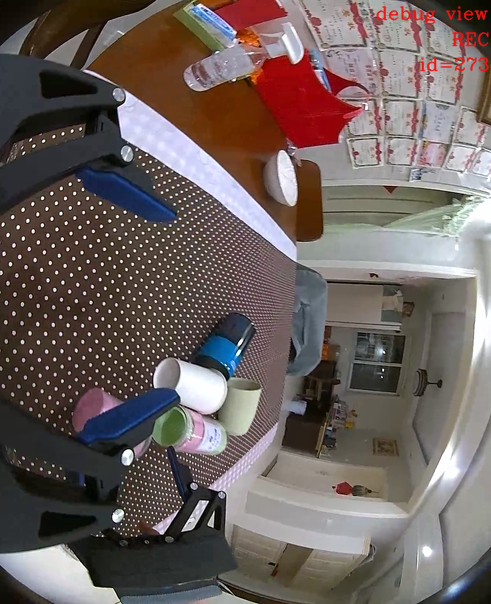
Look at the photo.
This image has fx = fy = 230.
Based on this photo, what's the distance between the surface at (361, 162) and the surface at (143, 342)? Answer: 1.437 meters
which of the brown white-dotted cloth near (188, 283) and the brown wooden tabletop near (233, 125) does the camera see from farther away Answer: the brown wooden tabletop
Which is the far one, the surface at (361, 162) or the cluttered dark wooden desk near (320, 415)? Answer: the cluttered dark wooden desk near (320, 415)
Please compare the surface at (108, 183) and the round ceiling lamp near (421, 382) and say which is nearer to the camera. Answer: the surface at (108, 183)
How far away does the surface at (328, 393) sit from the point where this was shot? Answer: 4.325 meters
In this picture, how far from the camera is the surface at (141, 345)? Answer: 0.267 meters
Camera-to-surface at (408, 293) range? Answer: 3.332 meters
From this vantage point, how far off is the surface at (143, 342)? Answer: 0.272 meters
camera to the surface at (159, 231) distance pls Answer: 0.282 meters
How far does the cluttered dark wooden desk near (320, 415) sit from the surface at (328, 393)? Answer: 0.754 meters
